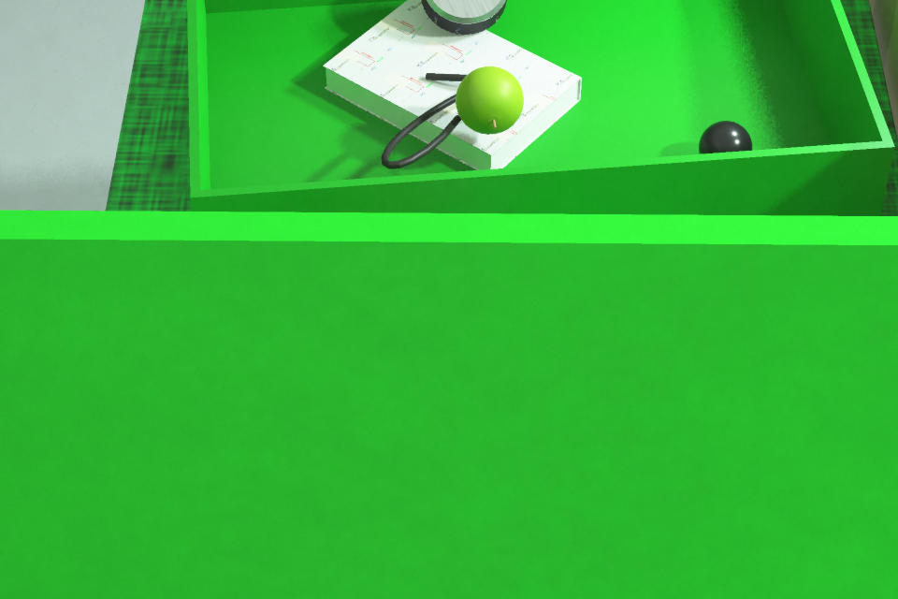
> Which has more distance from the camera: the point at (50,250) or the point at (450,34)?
The point at (450,34).
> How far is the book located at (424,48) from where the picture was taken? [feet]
Around 6.4 feet.
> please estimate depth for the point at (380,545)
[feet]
Around 3.8 feet.
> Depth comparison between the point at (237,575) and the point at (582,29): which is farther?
The point at (582,29).
